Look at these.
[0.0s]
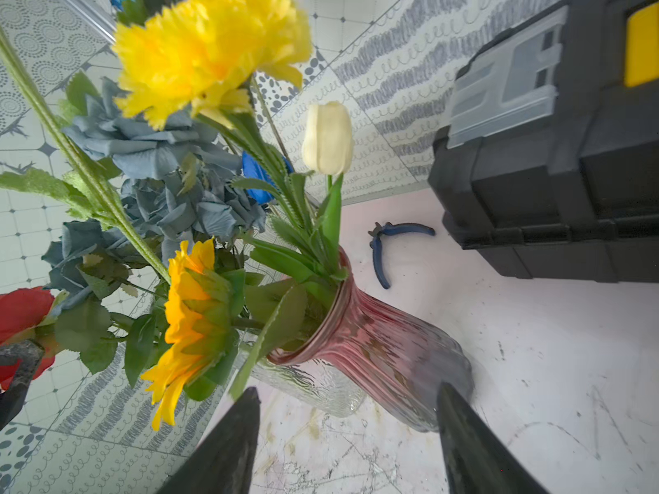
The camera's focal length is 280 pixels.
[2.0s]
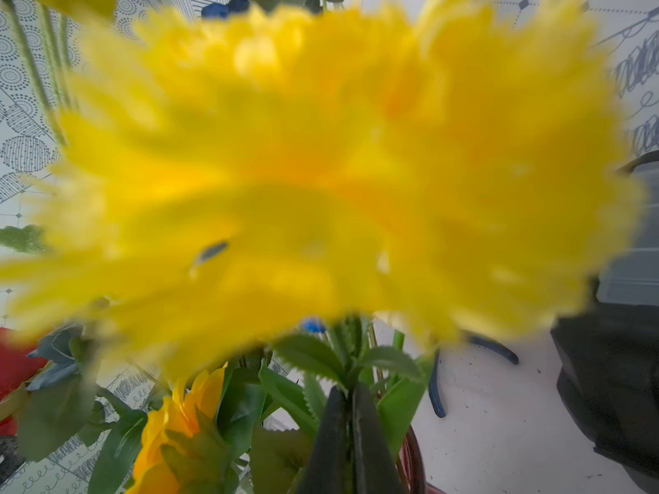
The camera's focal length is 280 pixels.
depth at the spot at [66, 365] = 209 millimetres.
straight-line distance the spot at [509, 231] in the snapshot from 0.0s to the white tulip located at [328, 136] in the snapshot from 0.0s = 180 millimetres.
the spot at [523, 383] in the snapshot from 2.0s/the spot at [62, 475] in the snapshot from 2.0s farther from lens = The spot at [62, 475] in the snapshot from 2.0s.
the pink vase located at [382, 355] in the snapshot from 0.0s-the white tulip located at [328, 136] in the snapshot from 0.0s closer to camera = The white tulip.
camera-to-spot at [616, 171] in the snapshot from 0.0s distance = 160 millimetres.
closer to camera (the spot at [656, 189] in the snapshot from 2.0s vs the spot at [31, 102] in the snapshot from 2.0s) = The spot at [656, 189] in the snapshot from 2.0s.
